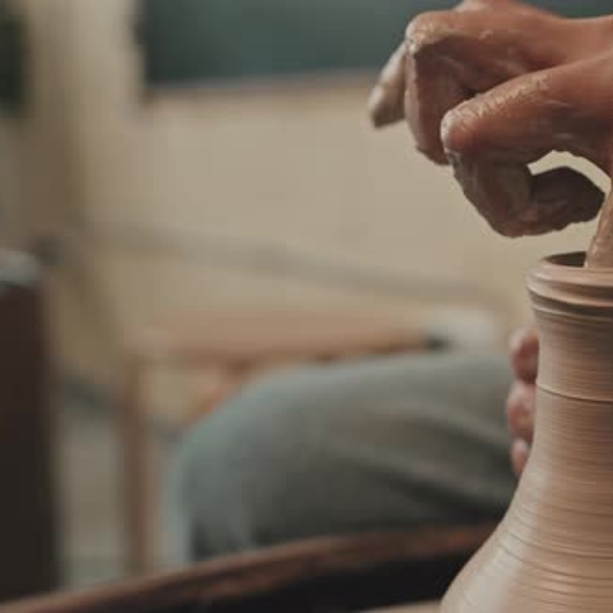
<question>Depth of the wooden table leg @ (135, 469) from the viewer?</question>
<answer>About 5.9ft.</answer>
